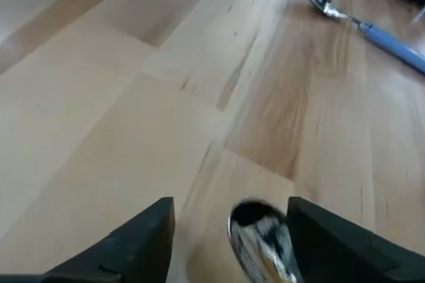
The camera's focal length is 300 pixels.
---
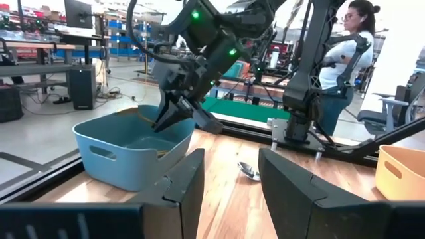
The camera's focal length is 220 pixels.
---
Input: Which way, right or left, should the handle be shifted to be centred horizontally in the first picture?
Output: Left.
